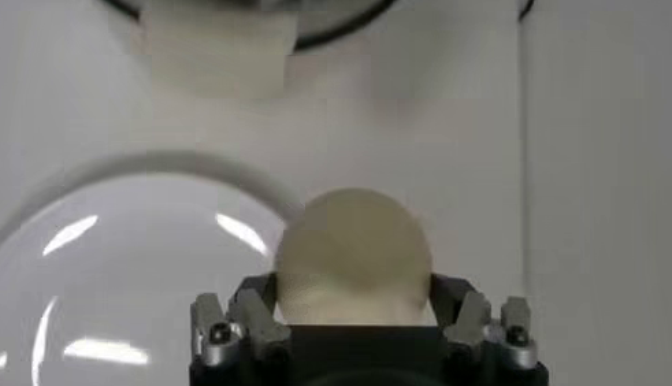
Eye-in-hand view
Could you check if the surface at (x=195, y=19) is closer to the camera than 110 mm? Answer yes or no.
no
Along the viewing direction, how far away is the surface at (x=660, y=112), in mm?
Relative to the camera, the surface at (x=660, y=112) sits at a depth of 458 mm.
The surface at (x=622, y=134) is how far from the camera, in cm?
The surface at (x=622, y=134) appears at a camera distance of 45.7 cm.
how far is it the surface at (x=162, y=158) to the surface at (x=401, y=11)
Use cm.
Straight-line distance, the surface at (x=162, y=158) to the surface at (x=401, y=11): 29.9 cm.
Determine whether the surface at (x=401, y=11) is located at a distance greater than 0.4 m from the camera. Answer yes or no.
yes
